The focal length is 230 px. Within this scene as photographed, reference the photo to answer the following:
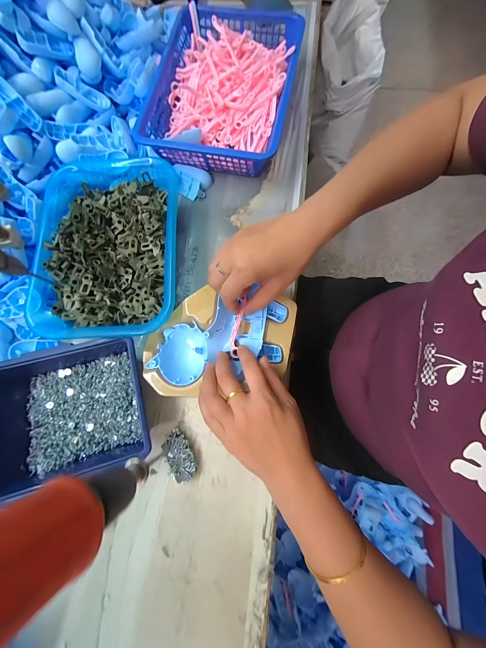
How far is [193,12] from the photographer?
38.4 centimetres

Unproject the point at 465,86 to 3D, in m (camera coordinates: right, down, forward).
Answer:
(0.226, -0.241, 0.230)

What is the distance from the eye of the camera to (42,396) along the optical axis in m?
0.284

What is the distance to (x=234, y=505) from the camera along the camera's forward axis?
28.3cm

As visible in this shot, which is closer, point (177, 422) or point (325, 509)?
point (325, 509)

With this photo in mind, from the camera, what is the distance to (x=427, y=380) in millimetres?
185

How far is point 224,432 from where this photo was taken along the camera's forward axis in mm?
224

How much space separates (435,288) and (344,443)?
0.319 metres

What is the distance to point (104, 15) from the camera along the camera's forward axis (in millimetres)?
336

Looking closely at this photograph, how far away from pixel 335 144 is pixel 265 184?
36.49 inches

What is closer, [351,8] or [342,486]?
[342,486]

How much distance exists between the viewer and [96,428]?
11.26 inches

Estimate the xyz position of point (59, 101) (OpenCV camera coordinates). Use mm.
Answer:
(-271, -328, 334)

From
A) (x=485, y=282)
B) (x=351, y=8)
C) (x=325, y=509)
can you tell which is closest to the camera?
(x=485, y=282)

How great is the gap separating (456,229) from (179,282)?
1348 millimetres

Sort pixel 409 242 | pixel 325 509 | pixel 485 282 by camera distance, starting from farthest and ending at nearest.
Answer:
pixel 409 242 > pixel 325 509 > pixel 485 282

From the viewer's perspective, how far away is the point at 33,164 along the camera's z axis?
12.50 inches

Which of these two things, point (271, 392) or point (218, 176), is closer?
point (271, 392)

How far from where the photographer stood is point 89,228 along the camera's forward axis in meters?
0.300

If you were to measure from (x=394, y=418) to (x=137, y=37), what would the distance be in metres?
0.642

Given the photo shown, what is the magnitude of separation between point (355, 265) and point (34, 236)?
1119mm

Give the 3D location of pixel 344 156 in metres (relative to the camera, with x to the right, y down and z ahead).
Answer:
(0.469, -0.772, 1.046)

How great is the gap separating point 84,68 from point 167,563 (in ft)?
2.239
